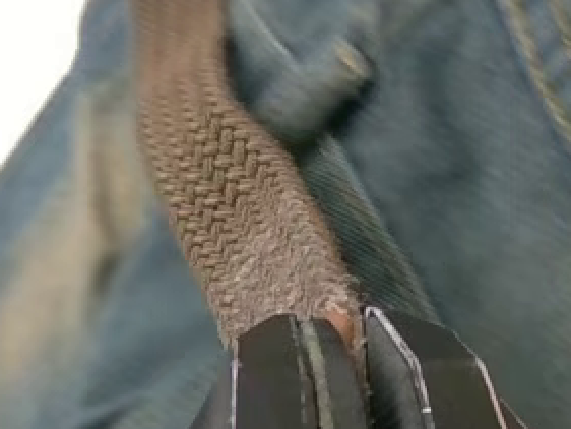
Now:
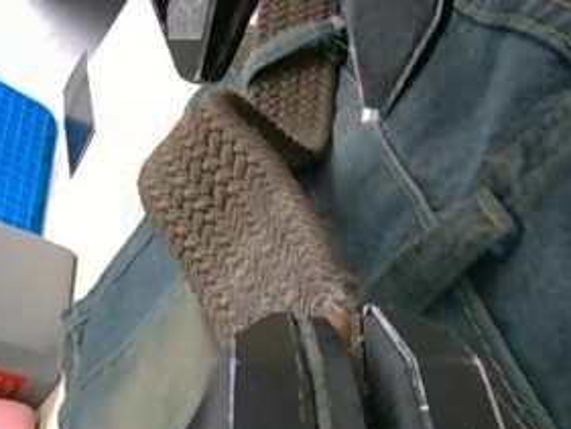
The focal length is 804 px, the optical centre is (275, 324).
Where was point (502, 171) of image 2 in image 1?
[362, 24]
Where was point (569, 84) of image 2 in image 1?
out of view
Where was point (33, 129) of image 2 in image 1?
out of view
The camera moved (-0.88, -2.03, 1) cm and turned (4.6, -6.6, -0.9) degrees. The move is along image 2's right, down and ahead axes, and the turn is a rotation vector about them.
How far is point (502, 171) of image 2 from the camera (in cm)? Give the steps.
Same point in image 1: (362, 24)
Lens distortion: small
Corrected for the turn = (362, 24) rotated by (-4.6, 6.6, 0.9) degrees = (458, 93)
Disparity in y = 93 − 171 = -78 px
Pixels from centre = 93 − 324 = -231 px
Depth = (focal length × move down − pixels from centre × move ahead) / disparity = (804 × (-2.03) − (-231) × 1) / (-78) = (-1632.12 − (-231)) / (-78) = -1401.12 / (-78) = 18.0 cm
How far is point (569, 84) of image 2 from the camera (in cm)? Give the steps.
Same point in image 1: out of view, so can't triangulate
Estimated depth ≈ 18.6 cm
